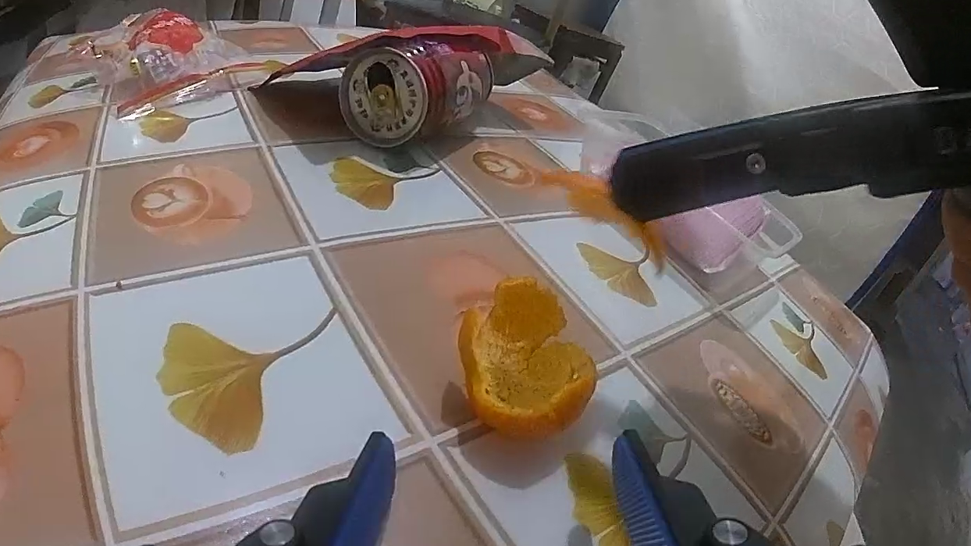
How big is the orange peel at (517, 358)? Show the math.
True size ≈ 4.4 cm
Endpoints: (490, 309), (558, 431)
Size in the image = √((558 − 490)² + (431 − 309)²) = 140 px
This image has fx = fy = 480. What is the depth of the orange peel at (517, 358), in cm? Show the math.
Depth = focal length × true size / size in the image = 480 × 4.4 / 140 = 15.1 cm
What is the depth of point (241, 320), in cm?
14.6
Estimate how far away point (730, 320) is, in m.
0.260
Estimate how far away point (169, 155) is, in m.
0.195
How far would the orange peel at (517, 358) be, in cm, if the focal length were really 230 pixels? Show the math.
Depth = focal length × true size / size in the image = 230 × 4.4 / 140 = 7.2 cm
